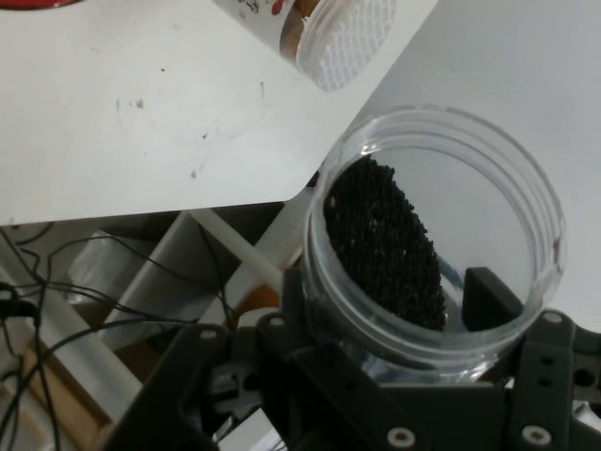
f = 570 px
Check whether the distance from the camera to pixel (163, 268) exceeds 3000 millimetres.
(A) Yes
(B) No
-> (B) No
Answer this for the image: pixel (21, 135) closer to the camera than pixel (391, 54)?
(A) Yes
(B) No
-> (A) Yes
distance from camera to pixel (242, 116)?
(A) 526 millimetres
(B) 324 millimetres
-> (A) 526 millimetres
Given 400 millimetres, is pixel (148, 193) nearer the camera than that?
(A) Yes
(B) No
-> (B) No
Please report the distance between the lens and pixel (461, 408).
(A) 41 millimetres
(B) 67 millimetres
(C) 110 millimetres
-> (C) 110 millimetres
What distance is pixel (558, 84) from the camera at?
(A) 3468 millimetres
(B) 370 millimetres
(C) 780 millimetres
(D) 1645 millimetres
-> (C) 780 millimetres
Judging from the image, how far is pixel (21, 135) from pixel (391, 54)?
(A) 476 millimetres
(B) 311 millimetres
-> (A) 476 millimetres
